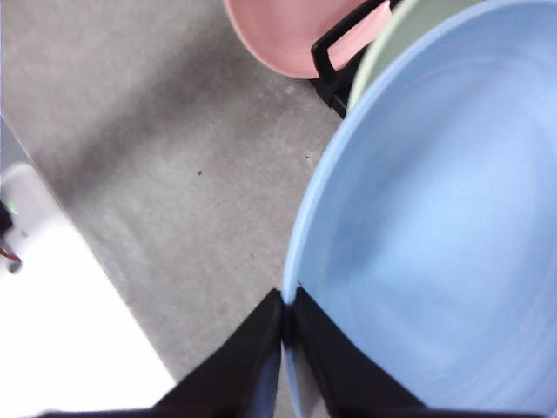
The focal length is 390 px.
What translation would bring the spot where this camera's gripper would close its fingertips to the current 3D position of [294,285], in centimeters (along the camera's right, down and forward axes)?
(0.2, -0.8, -1.2)

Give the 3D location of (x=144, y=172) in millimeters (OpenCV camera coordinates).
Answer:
(-162, -40, 449)

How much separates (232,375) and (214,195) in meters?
0.364

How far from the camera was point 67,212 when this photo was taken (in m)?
0.458

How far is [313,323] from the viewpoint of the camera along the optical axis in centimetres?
9.6

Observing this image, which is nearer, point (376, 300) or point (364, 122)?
point (364, 122)

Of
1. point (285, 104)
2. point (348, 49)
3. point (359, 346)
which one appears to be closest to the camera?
point (359, 346)

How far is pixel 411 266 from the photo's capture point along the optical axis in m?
0.161

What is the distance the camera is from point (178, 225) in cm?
43.2

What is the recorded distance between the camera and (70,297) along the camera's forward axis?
1.437 feet

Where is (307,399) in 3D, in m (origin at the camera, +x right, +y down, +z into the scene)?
(0.005, 0.047, 0.096)

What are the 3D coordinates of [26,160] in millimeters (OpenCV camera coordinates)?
(-313, -57, 477)

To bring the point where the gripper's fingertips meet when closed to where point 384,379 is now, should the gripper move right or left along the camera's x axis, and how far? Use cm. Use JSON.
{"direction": "right", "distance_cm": 1.7}

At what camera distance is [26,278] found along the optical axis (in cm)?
45.0

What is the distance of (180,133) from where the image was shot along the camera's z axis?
450 millimetres

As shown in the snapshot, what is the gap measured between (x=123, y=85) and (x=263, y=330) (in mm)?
459

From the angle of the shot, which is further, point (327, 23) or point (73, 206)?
point (73, 206)

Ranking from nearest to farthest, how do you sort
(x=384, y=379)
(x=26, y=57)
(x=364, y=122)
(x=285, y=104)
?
1. (x=384, y=379)
2. (x=364, y=122)
3. (x=285, y=104)
4. (x=26, y=57)

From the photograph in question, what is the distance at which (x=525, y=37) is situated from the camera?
0.137 m

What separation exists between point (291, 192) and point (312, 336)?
0.329 metres

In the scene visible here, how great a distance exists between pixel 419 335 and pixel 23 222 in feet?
1.549

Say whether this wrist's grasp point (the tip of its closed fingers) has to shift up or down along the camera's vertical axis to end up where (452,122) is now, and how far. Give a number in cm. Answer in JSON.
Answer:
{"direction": "up", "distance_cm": 6.2}

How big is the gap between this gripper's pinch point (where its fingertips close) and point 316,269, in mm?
21

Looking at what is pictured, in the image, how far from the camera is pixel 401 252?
0.159 meters

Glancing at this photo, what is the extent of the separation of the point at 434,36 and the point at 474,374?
143mm

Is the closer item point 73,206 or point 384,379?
point 384,379

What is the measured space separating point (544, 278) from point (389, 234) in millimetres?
84
